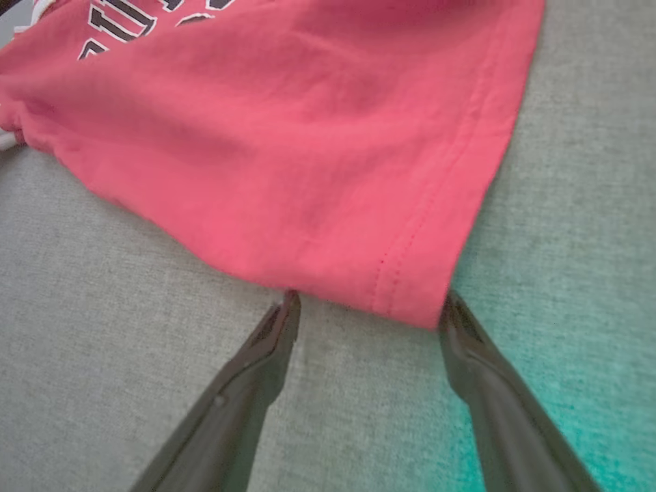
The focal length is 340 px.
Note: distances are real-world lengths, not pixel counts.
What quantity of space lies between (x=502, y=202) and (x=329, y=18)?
3.55 inches

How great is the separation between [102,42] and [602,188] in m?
0.288

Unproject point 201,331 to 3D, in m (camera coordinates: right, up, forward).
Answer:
(-0.046, -0.031, 0.125)

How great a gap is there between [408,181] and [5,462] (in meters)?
0.210

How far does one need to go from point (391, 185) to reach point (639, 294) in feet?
0.248

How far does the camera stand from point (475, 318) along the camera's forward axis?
0.280 feet

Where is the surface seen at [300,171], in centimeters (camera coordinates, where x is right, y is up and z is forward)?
(-0.9, 2.4, 11.1)

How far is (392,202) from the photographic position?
0.341 feet

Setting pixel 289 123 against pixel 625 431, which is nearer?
pixel 625 431

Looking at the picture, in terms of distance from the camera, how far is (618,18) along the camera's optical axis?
0.371 ft

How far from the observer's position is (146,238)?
0.491 feet

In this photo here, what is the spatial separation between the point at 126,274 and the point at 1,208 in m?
0.122

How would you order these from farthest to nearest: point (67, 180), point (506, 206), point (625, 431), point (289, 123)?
point (67, 180), point (289, 123), point (506, 206), point (625, 431)

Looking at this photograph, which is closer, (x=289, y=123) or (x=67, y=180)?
(x=289, y=123)

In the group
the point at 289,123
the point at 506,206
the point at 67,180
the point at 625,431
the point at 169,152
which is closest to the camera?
the point at 625,431

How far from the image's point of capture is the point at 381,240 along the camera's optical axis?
0.097m

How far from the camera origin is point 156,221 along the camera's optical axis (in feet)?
0.443

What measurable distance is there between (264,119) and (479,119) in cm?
7.5

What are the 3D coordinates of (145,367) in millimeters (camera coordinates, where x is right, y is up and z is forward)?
(-68, -46, 129)

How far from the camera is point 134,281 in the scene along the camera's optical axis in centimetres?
14.5

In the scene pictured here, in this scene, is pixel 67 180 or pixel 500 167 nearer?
pixel 500 167

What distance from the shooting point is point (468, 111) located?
0.115 m

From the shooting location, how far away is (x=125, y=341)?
0.137m
